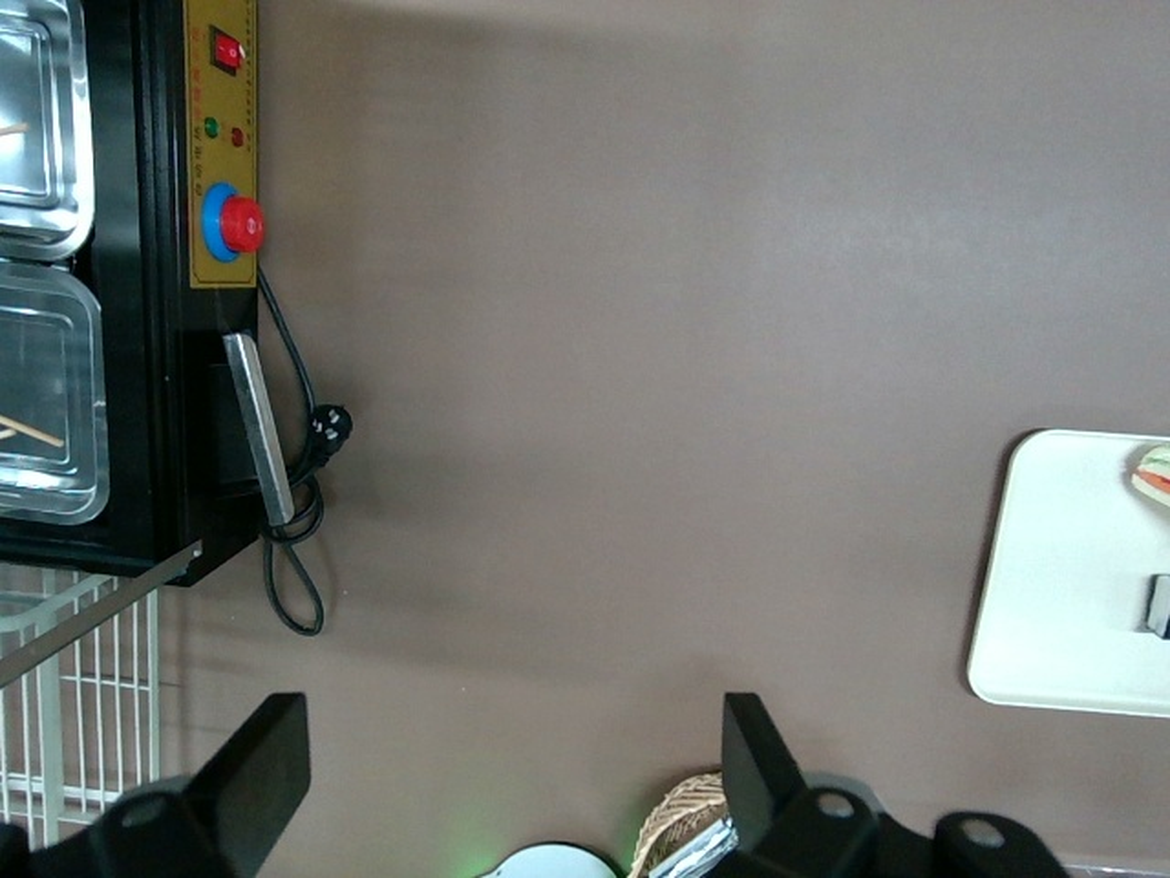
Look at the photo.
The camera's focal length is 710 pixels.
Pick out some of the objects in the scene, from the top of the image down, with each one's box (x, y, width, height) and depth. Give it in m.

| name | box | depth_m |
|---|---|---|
| black machine | [0, 0, 263, 584] | 0.468 |
| clear plastic tray | [0, 263, 108, 262] | 0.495 |
| black power cord | [258, 271, 95, 366] | 0.580 |
| white tray | [969, 430, 201, 287] | 0.603 |
| white wire basket | [0, 565, 161, 284] | 0.699 |
| black machine | [0, 693, 1068, 185] | 0.104 |
| wicker basket | [629, 772, 99, 106] | 0.637 |

